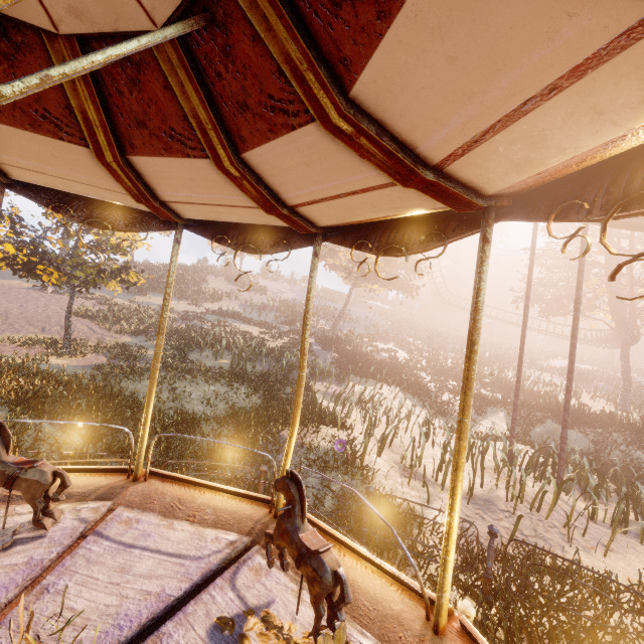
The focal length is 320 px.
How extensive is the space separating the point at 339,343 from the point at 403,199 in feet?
86.9

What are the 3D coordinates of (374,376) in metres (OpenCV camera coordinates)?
(3.40, 3.53, 20.70)

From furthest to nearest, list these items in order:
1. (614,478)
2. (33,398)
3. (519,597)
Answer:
(614,478) > (33,398) > (519,597)

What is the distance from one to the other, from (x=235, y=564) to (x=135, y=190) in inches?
146

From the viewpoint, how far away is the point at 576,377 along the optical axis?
35969mm

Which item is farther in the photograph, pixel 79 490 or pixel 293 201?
pixel 79 490

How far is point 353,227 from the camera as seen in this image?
151 inches

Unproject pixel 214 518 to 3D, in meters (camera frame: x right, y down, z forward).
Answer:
(-1.22, 2.24, 3.67)

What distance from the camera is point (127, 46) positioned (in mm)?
1466

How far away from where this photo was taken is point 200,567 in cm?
293

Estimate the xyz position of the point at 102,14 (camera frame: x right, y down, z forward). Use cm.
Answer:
(-129, -180, 188)

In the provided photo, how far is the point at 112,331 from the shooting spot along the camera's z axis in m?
18.3

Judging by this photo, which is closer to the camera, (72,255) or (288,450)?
(288,450)

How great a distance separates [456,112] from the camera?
5.32 ft

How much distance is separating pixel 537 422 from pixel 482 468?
36.7 feet

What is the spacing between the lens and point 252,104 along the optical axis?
2.05 meters

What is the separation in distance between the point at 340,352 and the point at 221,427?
16.3m

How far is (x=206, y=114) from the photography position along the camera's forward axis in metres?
2.23

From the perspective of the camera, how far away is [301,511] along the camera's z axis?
2.70 metres

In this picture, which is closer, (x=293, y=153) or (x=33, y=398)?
(x=293, y=153)

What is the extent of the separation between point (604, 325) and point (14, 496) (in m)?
99.7

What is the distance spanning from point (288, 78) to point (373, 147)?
23.9 inches

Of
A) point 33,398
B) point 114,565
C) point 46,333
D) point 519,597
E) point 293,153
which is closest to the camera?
point 293,153
